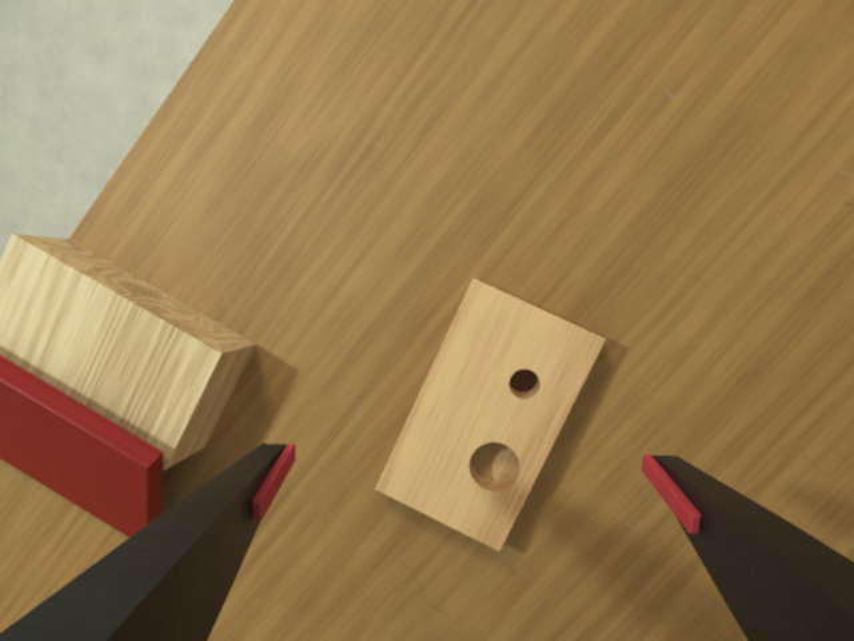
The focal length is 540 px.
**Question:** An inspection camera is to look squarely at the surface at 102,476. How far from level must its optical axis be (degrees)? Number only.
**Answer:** 57

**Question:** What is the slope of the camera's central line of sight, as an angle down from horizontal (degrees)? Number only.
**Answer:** 82

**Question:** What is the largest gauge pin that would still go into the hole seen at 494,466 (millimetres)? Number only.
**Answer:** 21

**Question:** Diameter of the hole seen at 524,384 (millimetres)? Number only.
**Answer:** 12

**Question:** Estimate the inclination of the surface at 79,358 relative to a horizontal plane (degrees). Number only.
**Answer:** 0

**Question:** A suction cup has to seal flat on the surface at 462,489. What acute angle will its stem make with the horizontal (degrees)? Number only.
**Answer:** 90

